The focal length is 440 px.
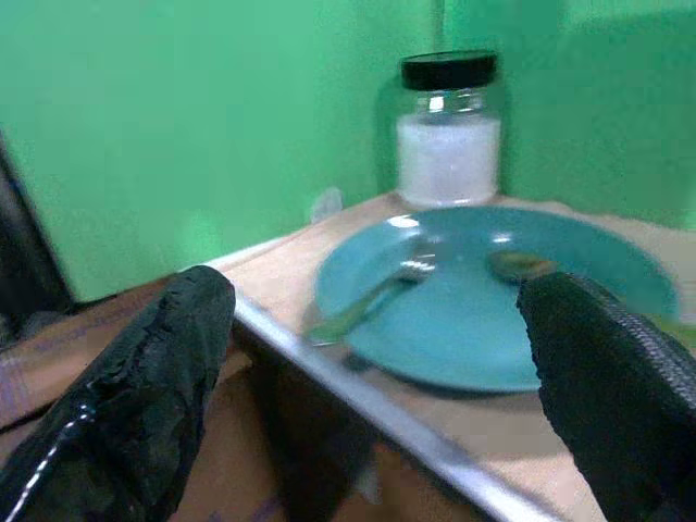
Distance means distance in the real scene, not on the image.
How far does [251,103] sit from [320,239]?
0.14 metres

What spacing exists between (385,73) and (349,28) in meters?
0.06

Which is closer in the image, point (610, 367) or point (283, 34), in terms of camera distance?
point (610, 367)

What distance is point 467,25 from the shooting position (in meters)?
0.47

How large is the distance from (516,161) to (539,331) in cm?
43.2

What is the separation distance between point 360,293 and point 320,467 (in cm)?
61.9

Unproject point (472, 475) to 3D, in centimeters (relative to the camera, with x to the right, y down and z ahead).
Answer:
(5.9, 10.4, 20.7)

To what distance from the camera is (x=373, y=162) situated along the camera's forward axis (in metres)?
0.50

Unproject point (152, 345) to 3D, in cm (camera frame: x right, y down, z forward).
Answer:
(-3.0, 1.4, 6.8)

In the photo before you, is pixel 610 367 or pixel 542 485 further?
pixel 542 485

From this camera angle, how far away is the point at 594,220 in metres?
0.43

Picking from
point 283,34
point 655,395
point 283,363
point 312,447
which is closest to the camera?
point 655,395

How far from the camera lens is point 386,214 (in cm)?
48.2

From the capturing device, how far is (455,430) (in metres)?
0.23

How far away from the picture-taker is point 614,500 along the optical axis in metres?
0.07

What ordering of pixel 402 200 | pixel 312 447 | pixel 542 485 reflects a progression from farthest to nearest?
pixel 312 447 → pixel 402 200 → pixel 542 485

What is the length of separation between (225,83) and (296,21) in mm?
91

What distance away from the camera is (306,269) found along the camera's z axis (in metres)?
0.40

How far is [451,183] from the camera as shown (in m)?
0.45

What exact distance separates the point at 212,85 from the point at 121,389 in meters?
0.38

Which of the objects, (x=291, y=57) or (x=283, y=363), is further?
(x=291, y=57)

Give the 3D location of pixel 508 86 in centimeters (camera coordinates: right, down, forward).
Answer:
(16.7, -17.6, 45.8)

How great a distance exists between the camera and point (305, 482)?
0.80m
